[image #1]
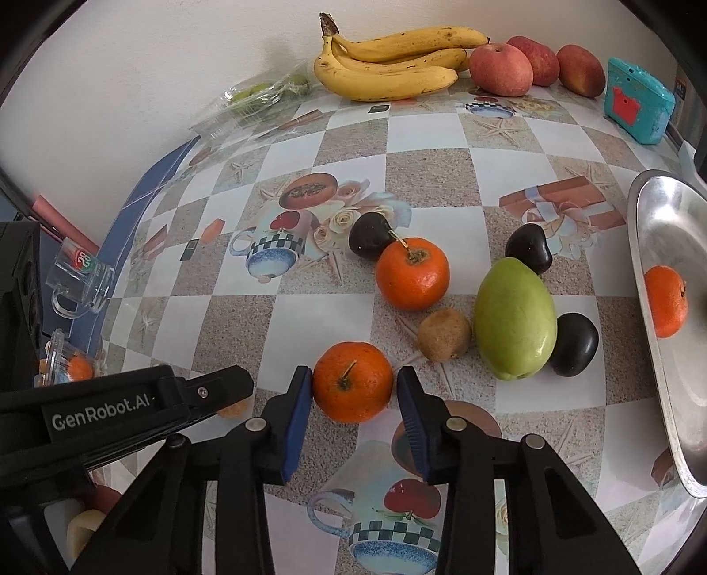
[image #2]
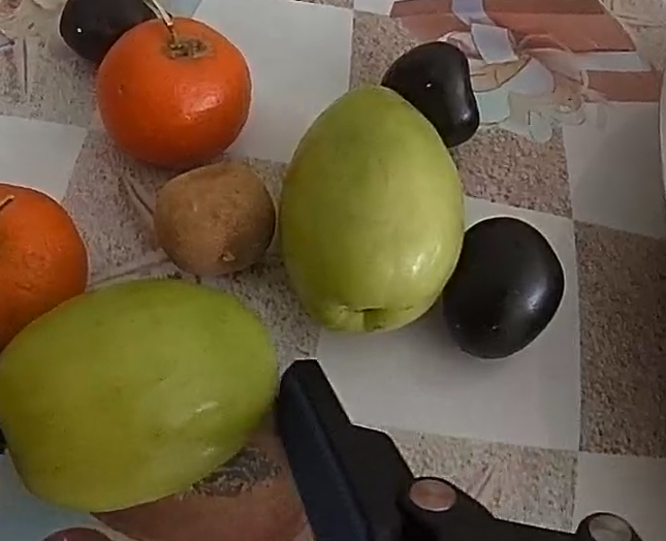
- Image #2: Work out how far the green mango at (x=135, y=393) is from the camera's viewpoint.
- roughly 3.7 inches
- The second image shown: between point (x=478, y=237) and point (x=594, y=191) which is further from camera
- point (x=594, y=191)
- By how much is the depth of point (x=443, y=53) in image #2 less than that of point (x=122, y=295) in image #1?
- 4.4 inches
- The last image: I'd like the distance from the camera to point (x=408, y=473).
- roughly 3.6 inches
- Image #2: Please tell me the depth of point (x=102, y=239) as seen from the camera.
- roughly 5.5 inches
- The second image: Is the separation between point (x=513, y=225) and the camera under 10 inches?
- yes
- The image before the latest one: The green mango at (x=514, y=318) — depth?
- roughly 3.6 inches
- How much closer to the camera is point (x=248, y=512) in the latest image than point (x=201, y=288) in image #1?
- 3.3 inches
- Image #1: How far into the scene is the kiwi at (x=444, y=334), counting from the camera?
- roughly 4.3 inches
